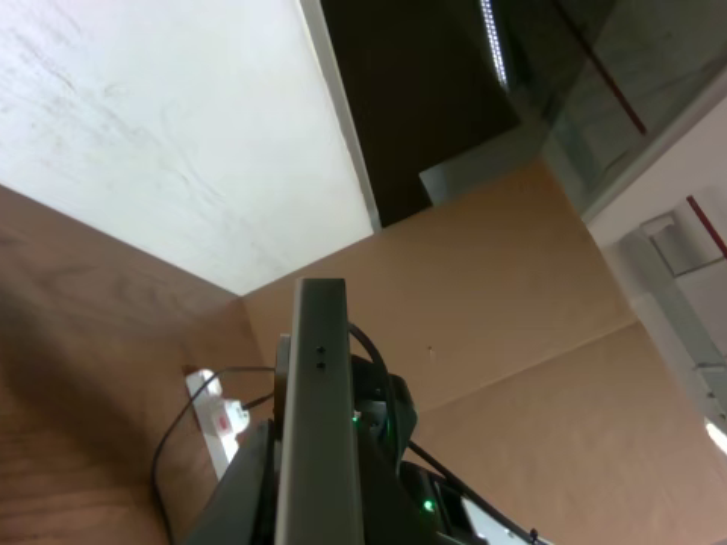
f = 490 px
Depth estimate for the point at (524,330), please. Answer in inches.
The camera is 39.8 inches from the point at (524,330).

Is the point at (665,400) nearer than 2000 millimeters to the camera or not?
Yes

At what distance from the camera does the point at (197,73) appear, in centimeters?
Maybe 47.5 centimeters.

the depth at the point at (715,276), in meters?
Roughly 2.612 meters from the viewpoint.

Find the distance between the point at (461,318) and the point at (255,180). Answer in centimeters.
Best guess: 53.4 centimeters.

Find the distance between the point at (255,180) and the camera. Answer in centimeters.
Roughly 71.7 centimeters from the viewpoint.

